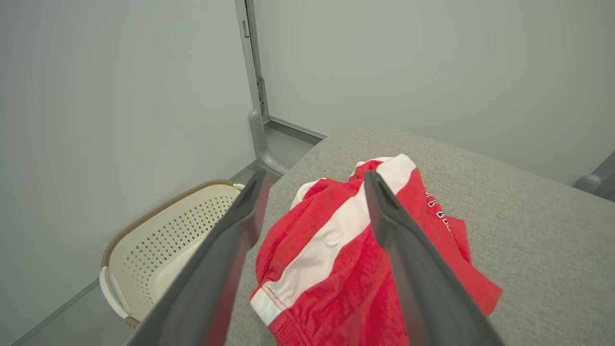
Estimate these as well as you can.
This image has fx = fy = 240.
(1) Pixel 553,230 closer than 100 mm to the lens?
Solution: no
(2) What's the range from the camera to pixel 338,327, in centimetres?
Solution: 15.3 cm
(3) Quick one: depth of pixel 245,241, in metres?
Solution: 0.077 m
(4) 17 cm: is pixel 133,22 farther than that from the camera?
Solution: yes
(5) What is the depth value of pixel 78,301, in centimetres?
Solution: 49.7 cm
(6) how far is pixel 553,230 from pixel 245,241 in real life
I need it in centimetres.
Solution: 32.9 cm
